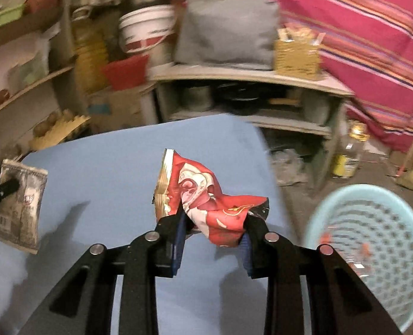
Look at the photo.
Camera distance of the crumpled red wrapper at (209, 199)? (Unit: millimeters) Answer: It's about 104 mm away.
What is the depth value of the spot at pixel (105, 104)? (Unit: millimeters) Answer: About 672 mm from the camera.
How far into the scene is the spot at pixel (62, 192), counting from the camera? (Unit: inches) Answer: Depth: 11.1 in.
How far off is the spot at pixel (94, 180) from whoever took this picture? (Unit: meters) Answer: Around 0.303 m.
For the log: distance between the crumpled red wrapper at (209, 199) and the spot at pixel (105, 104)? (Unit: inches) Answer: ~30.3 in
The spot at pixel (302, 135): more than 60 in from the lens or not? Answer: no
